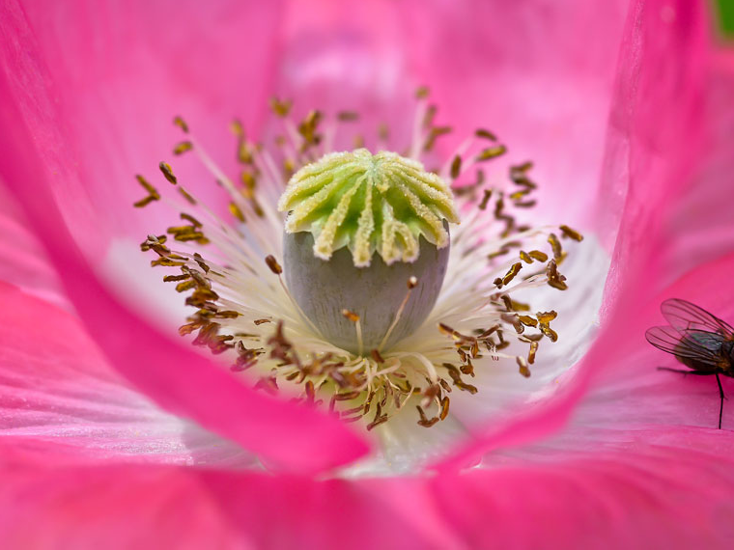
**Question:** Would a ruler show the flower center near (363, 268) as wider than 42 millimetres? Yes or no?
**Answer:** No.

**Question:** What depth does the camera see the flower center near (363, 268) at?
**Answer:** 86 millimetres.

